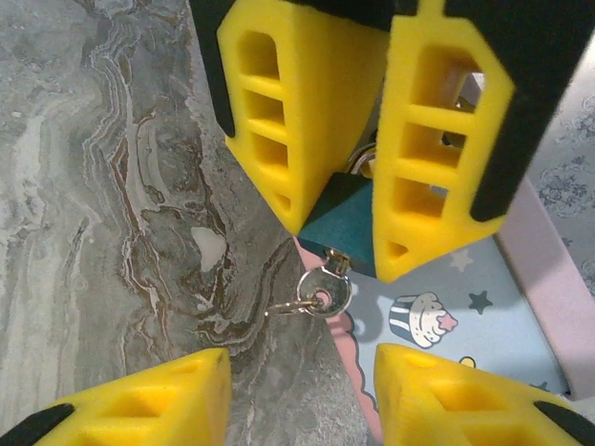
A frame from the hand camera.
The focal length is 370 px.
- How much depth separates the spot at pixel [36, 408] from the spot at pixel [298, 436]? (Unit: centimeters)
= 6.2
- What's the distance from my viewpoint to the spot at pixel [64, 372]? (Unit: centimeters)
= 11.9
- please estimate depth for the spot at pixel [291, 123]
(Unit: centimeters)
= 8.5
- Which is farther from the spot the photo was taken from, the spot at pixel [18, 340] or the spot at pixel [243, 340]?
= spot at pixel [243, 340]
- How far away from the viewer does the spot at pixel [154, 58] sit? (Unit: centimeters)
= 19.1
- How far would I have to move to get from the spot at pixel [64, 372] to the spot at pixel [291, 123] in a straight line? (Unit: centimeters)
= 10.7
